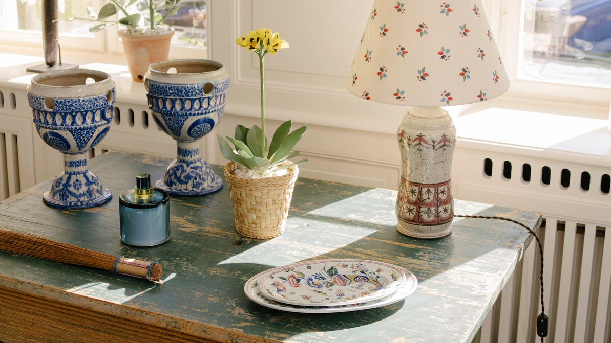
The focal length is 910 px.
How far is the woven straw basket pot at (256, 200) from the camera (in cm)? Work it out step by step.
Edge pixels: (238, 164), (238, 233)
Real size ~ 13.7 cm
Apparent size = 233 - 164 = 69 px
Distance = focal length * real size / apparent size = 910 * 13.7 / 69 = 180.7 cm
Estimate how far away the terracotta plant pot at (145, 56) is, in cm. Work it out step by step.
Edge pixels: (117, 33), (174, 33)
Real size ~ 16.4 cm
Apparent size = 174 - 117 = 57 px
Distance = focal length * real size / apparent size = 910 * 16.4 / 57 = 261.8 cm
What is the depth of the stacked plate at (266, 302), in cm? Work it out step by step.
Edge pixels: (243, 291), (413, 291)
Real size ~ 29.7 cm
Apparent size = 413 - 243 = 170 px
Distance = focal length * real size / apparent size = 910 * 29.7 / 170 = 159.0 cm
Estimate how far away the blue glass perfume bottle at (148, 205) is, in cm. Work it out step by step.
Edge pixels: (144, 173), (144, 246)
Real size ~ 14.3 cm
Apparent size = 246 - 173 = 73 px
Distance = focal length * real size / apparent size = 910 * 14.3 / 73 = 178.3 cm
